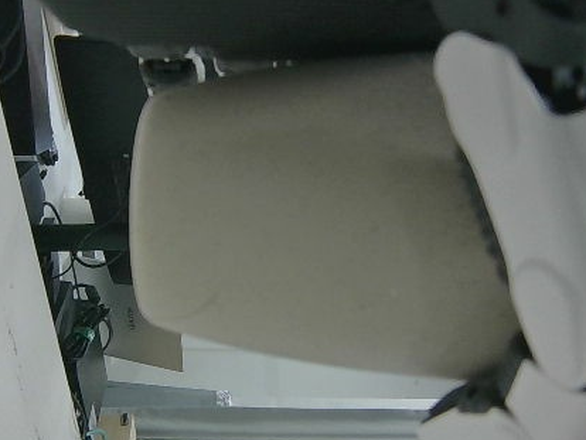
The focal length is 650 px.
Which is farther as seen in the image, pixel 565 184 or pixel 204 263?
pixel 204 263

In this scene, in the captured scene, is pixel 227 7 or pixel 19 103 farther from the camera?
pixel 19 103

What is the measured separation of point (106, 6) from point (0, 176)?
21.23 inches

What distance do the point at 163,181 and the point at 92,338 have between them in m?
0.993

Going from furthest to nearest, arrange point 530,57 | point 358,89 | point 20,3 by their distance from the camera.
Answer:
point 20,3 → point 358,89 → point 530,57

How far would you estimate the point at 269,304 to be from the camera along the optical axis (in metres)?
0.110

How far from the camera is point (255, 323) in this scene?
11.1cm

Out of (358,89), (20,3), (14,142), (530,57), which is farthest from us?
(14,142)

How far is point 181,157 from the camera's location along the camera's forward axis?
0.113 metres

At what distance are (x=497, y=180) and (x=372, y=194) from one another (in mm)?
26

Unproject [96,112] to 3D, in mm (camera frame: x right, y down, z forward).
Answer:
(-222, -122, 731)

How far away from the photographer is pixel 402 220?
0.346ft

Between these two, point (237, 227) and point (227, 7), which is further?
point (237, 227)

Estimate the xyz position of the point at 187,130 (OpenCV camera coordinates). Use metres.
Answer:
(-0.018, -0.016, 0.114)

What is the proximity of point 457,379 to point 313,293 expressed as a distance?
2.8 centimetres

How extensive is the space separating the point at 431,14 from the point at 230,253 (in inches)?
1.92

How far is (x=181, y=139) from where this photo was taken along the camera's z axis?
0.113 meters

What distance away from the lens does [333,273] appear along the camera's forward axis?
0.107m

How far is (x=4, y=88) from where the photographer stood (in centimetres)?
63.2

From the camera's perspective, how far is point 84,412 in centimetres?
101.4

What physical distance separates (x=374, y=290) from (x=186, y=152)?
40mm

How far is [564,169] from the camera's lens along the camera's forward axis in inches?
2.98

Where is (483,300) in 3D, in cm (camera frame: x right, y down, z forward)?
(3.0, 1.3, 10.5)
